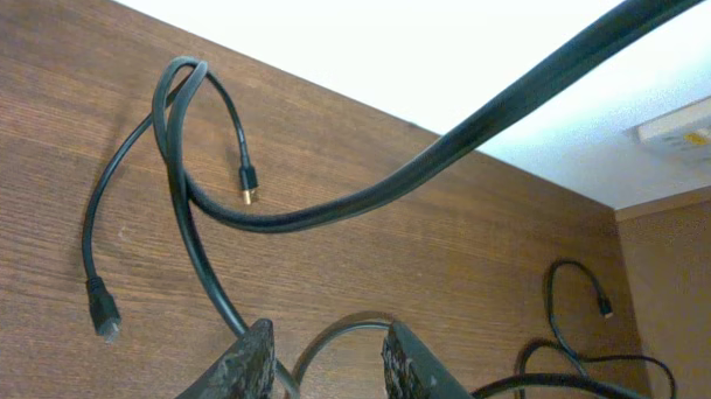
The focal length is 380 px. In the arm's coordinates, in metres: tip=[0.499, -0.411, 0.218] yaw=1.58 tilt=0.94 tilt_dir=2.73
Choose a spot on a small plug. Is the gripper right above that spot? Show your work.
Small plug: pixel (248, 175)
Spot straight below the gripper: (189, 347)
Error right in the image ≈ 0.027 m
Error up in the image ≈ 0.141 m
Image right, in the arm's axes = (cos(yaw), sin(yaw)) = (cos(1.58), sin(1.58)) = (-0.009, 1.000)
Image up, in the arm's axes = (-sin(yaw), cos(yaw)) = (-1.000, -0.009)
Move = error right × image right + error up × image up = 0.027 × (-0.009, 1.000) + 0.141 × (-1.000, -0.009) = (-0.141, 0.026) m
New position = tip + move = (0.499, -0.411) + (-0.141, 0.026) = (0.358, -0.385) m
Distance to move = √((-0.141)² + 0.026²) = 0.143 m
Lined up (within 0.02 m)? 0.143 ≥ 0.02, so no
